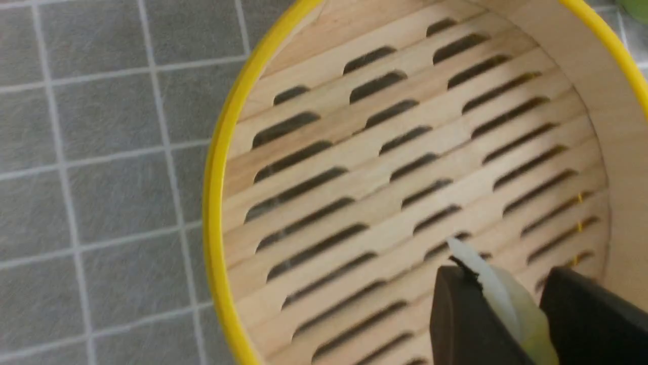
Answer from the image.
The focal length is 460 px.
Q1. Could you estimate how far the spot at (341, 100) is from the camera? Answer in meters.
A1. 0.228 meters

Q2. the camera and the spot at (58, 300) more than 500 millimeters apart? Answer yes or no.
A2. No

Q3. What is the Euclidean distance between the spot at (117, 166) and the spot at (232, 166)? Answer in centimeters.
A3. 5.9 centimeters

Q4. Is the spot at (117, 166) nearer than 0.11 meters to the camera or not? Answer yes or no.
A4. No

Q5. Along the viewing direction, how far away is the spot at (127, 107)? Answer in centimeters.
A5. 22.4 centimeters

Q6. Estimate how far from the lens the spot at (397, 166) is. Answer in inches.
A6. 9.0 inches

